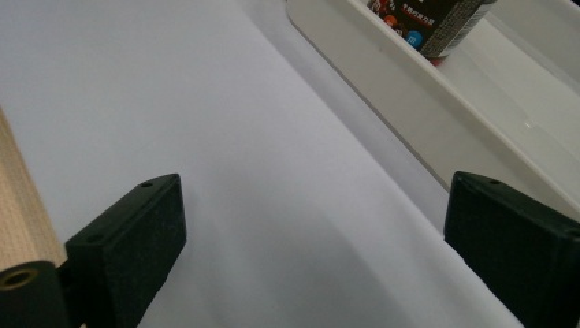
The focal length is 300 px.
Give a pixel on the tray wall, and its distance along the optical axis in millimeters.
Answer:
(411, 82), 137 millimeters

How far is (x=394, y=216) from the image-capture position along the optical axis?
141 mm

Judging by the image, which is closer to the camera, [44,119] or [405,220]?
[44,119]

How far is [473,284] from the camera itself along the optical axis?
0.134 m

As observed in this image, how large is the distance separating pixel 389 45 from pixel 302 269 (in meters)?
0.107

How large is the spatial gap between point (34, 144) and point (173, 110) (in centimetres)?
5.2

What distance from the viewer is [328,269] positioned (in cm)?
12.0

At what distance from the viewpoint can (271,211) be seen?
0.410 feet

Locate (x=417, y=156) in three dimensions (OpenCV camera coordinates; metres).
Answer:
(0.068, -0.004, 0.157)

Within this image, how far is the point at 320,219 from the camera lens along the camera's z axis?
0.129 metres

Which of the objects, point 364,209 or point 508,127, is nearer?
point 364,209

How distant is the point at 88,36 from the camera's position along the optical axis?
5.51 inches

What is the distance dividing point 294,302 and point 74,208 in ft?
0.282

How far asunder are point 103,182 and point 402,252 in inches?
5.01

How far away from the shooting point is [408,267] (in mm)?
130

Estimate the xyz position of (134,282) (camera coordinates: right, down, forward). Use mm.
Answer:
(-32, 25, 62)

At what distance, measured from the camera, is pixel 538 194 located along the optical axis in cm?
11.5

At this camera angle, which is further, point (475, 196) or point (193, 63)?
point (193, 63)
